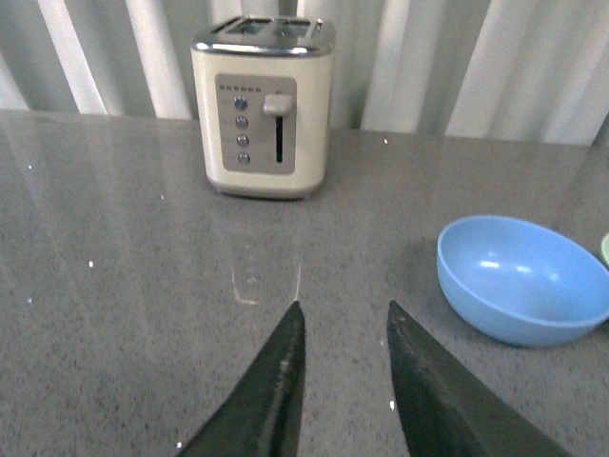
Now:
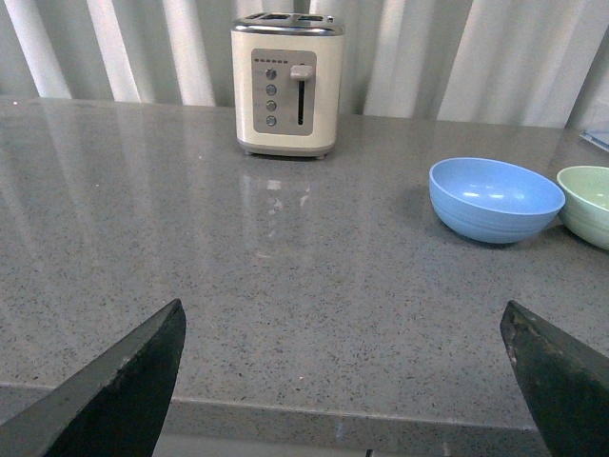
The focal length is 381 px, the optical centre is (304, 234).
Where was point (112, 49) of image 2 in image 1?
[71, 55]
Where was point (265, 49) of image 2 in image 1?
[232, 75]
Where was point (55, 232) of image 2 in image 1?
out of view
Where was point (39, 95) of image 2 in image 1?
out of view
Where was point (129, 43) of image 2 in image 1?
[90, 49]
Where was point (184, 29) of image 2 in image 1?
[151, 32]
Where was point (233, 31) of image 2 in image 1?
[193, 51]
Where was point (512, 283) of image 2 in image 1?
[545, 412]
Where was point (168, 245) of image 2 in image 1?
[99, 348]
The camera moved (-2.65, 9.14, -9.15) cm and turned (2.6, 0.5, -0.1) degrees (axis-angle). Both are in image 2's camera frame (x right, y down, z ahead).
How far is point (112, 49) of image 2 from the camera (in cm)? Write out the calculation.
Match in image 1: (71, 55)
Lens distortion: small
With the camera's turn undone = (71, 55) rotated by (-2.6, -0.5, 0.1) degrees = (71, 74)
Disparity in x = 71 - 112 = -41 px
Pixels from centre = 71 - 304 = -233 px
Depth = (focal length · move right - pixels from centre · move ahead) / disparity = (381 · (-2.65) - (-233) · (-9.15)) / (-41) = (-1009.65 - 2131.95) / (-41) = -3141.6 / (-41) = 76.6 cm
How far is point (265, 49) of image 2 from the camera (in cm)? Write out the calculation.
Match in image 1: (232, 75)
Lens distortion: small
With the camera's turn undone = (232, 75) rotated by (-2.6, -0.5, 0.1) degrees = (230, 95)
Disparity in y = 95 - 49 = 46 px
Pixels from centre = 95 - 234 = -139 px
Depth = (focal length · move down - pixels from centre · move ahead) / disparity = (381 · 9.14 - (-139) · (-9.15)) / 46 = (3482.34 - 1271.85) / 46 = 2210.49 / 46 = 48.1 cm
